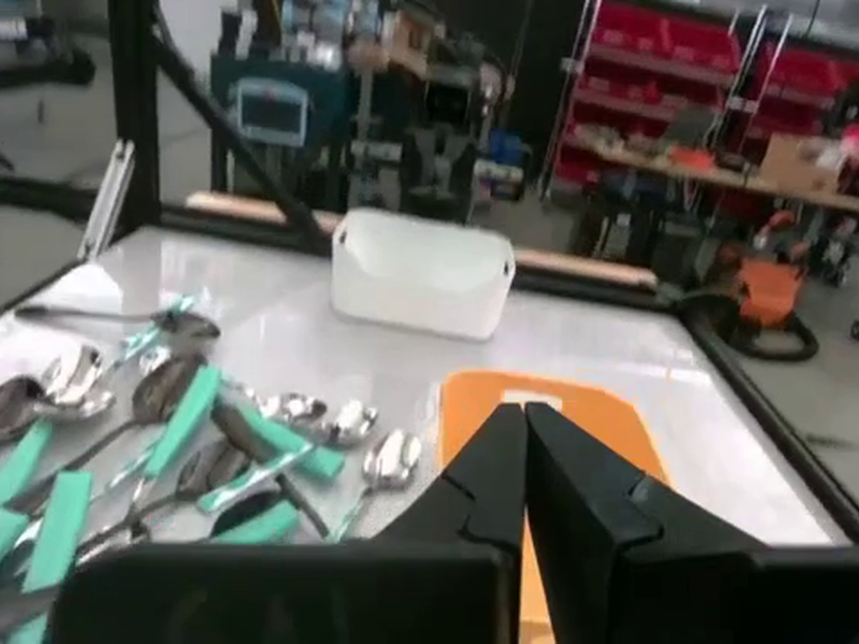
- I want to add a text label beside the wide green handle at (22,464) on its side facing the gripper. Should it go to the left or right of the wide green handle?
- right
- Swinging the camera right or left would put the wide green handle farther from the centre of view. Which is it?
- right
